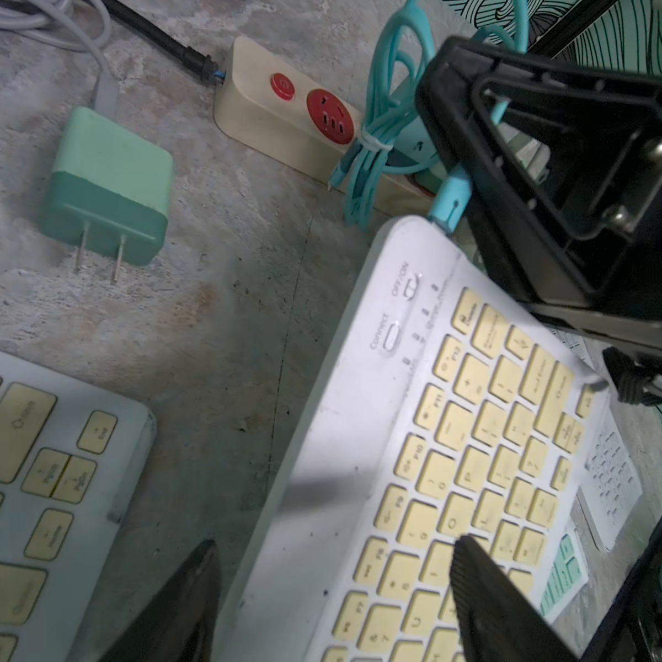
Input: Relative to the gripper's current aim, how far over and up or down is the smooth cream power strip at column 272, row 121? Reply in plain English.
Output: The move is 3.8 centimetres left and 9.6 centimetres up.
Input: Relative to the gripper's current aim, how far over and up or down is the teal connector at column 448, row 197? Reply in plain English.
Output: The move is 3.5 centimetres right and 7.2 centimetres up.
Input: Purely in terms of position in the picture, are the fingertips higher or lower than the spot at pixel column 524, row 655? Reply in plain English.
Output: In the picture, the fingertips appear higher than the spot at pixel column 524, row 655.
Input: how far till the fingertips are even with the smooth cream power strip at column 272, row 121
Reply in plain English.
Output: 18.6 centimetres ahead.
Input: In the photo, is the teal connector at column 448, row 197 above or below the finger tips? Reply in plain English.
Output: In the photo, the teal connector at column 448, row 197 is above the finger tips.
